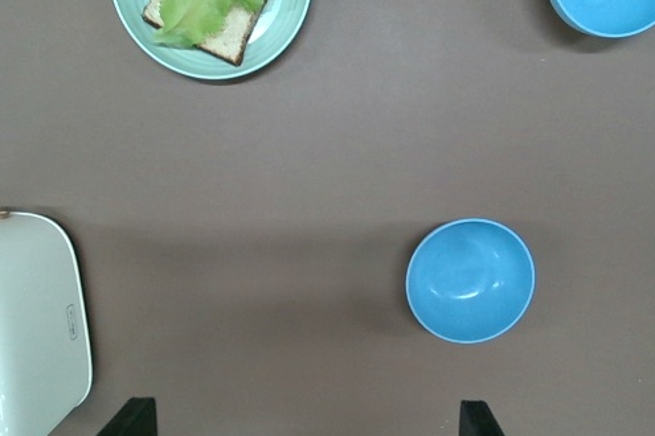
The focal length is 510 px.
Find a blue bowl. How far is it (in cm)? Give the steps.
Position in the image: (469, 272)
Edges: (406, 281), (533, 281)
Apparent size = 533 − 406 = 127 px
Physical size ≈ 13.2 cm
Depth = focal length × physical size ÷ apparent size = 510 × 13.2 ÷ 127 = 53.0 cm
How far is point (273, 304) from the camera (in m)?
0.588
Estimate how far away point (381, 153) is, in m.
0.561
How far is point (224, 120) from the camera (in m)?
0.552
